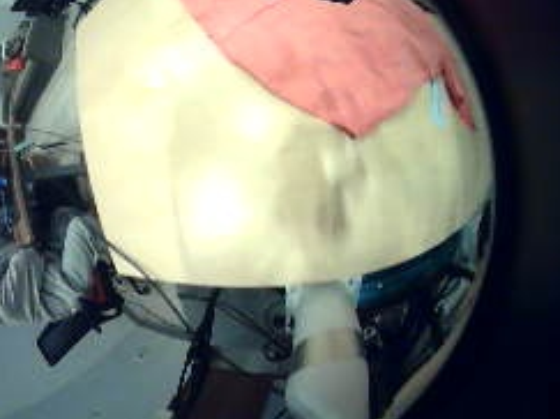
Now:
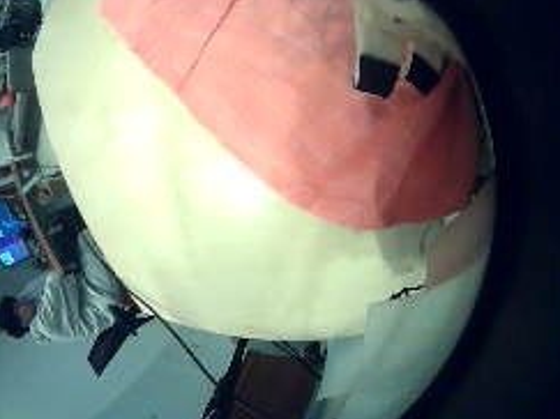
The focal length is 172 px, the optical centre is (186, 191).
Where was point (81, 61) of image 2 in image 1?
[137, 42]
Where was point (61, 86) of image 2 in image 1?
[108, 55]
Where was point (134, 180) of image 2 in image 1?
[159, 130]
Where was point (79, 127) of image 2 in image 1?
[118, 89]
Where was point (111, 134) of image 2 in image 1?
[150, 96]
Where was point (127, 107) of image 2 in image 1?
[170, 80]
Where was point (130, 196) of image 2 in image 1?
[150, 143]
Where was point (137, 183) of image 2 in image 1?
[161, 132]
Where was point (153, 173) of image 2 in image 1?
[177, 125]
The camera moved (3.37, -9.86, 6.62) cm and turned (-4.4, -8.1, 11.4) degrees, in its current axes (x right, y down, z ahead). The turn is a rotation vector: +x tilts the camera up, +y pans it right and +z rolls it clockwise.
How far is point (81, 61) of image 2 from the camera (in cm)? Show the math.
Match in image 1: (137, 42)
Lens distortion: too large to triangulate
Depth by eye ≈ 18.0 cm
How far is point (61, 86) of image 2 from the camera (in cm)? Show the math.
Match in image 1: (108, 55)
Lens distortion: too large to triangulate
Depth by eye ≈ 23.1 cm
